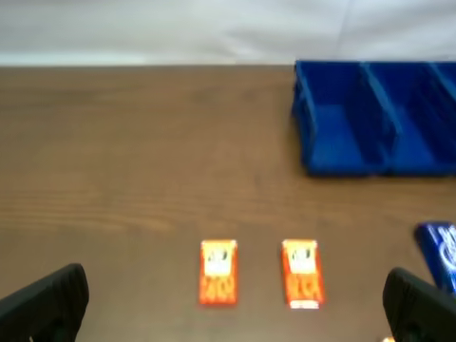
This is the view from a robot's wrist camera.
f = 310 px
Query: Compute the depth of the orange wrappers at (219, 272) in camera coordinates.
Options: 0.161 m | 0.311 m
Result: 0.311 m
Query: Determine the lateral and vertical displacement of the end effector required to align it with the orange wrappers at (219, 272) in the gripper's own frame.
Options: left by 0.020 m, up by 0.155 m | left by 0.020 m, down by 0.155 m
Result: left by 0.020 m, down by 0.155 m
